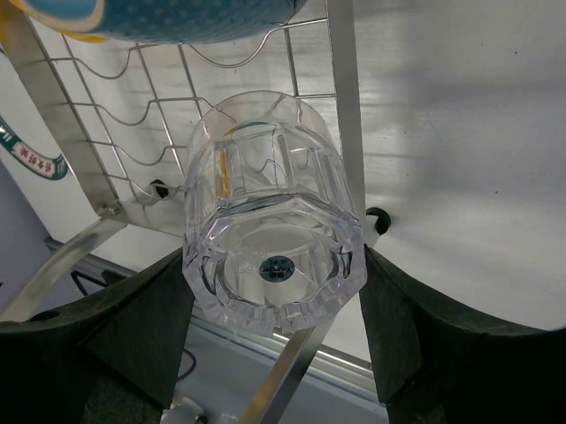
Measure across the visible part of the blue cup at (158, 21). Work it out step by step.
Actual size ≈ 10.2 cm
Endpoints: (40, 21), (286, 21)
Size in the image = 286 − 40 = 246 px
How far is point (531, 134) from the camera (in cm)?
19.8
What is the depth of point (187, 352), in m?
0.68
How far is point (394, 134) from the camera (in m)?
0.24
